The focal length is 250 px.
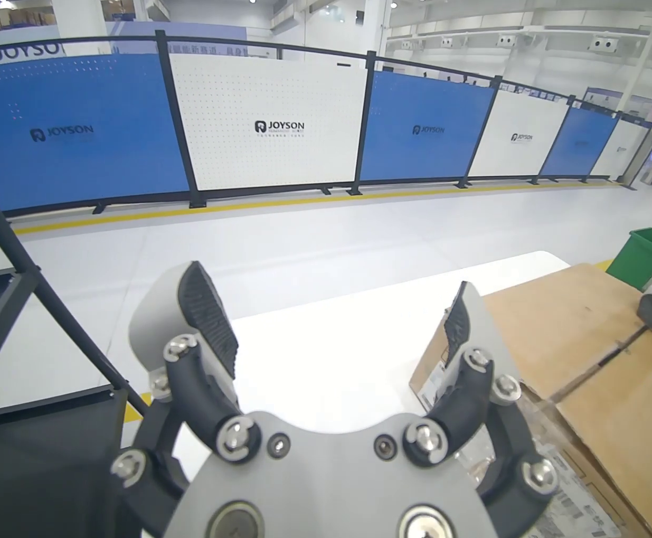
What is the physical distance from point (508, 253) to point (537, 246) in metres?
0.368

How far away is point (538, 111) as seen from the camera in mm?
2634

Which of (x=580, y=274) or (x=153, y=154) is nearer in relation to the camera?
(x=580, y=274)

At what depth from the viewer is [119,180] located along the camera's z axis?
188.0cm

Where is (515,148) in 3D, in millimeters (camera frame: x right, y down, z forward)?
(2263, -1450, 2860)

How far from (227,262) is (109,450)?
1212mm

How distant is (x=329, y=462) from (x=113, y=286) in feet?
5.790

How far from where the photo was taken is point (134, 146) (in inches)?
70.32

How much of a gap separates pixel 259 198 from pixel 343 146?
0.905 m

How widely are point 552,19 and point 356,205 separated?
6.127 meters

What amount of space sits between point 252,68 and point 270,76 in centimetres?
13.4

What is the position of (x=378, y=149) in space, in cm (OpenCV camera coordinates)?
(50.0, -114.9, 239.1)

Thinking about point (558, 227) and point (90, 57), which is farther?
point (558, 227)

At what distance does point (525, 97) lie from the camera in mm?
2481

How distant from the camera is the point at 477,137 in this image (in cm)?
262.9

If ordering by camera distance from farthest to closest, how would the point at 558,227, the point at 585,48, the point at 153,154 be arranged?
the point at 585,48 → the point at 558,227 → the point at 153,154

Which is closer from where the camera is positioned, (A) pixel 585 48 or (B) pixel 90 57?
(B) pixel 90 57

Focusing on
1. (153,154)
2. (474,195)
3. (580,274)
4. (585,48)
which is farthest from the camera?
(585,48)

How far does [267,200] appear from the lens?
234.6cm

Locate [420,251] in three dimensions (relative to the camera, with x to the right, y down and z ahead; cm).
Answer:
(69.1, -12.7, 183.1)

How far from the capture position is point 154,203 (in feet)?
7.012

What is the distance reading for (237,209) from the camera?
85.31 inches

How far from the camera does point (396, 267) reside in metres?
1.675
